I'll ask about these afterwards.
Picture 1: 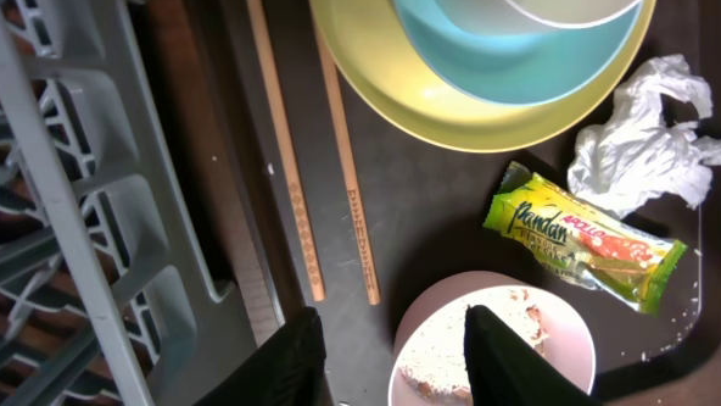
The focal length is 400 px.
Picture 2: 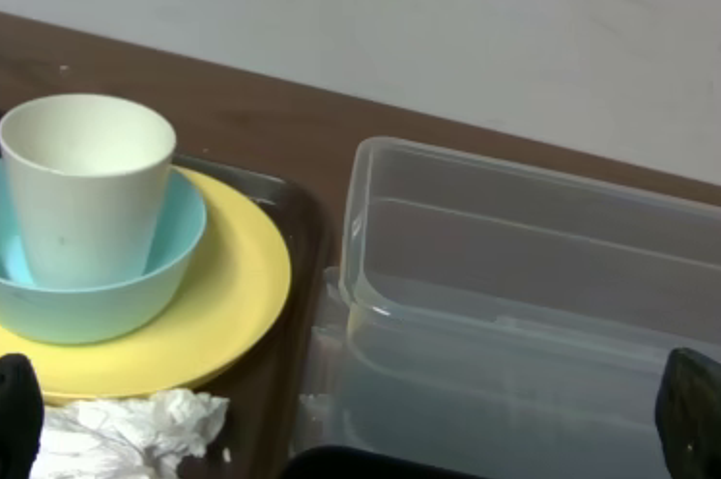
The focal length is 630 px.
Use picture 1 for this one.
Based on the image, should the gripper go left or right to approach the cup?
right

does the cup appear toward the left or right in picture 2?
left

